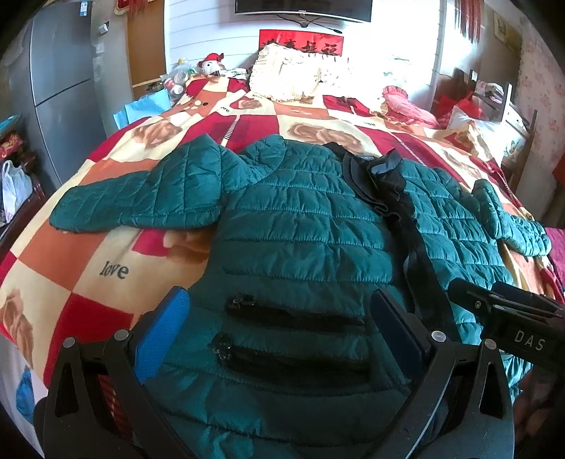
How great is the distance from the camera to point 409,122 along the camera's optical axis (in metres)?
0.796

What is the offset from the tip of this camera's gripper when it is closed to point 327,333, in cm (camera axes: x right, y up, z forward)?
(3.7, -4.4, 2.1)

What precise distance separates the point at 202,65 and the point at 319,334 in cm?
140.2

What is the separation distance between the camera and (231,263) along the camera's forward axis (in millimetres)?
201

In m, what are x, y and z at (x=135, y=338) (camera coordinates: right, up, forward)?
(-0.056, -0.042, 0.063)

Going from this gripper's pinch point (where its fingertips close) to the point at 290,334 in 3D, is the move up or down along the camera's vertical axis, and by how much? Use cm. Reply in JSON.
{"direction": "down", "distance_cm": 4.3}

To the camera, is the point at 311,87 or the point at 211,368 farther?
the point at 311,87

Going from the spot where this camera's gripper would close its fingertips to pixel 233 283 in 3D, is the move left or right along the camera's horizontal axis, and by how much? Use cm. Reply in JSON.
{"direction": "left", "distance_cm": 3.9}

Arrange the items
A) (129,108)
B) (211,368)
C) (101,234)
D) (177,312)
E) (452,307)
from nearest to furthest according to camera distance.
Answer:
(177,312)
(211,368)
(452,307)
(101,234)
(129,108)

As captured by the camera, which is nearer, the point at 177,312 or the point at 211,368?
the point at 177,312

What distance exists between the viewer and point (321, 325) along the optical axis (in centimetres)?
15.6

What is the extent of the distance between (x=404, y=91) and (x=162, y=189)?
4.534 feet

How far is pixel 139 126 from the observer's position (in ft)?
1.728

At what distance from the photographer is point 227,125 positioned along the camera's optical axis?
545 millimetres

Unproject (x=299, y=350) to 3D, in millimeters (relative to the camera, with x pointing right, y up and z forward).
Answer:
(15, -87, 140)

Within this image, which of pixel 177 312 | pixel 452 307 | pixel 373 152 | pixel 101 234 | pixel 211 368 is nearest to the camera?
pixel 177 312

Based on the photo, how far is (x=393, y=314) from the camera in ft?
0.271

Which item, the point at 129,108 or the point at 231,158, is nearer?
the point at 231,158

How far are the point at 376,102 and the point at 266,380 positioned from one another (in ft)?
4.069

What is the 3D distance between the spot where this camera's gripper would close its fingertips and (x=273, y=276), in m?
0.062

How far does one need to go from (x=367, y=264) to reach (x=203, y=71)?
1.315 meters

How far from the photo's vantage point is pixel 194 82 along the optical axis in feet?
2.674

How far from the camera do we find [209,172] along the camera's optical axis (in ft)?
0.915

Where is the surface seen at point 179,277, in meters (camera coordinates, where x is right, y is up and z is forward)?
(-0.110, -0.052, 0.218)

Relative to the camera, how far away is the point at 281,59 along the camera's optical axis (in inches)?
33.47

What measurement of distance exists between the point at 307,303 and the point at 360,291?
0.162 feet

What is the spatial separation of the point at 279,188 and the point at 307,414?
0.828 ft
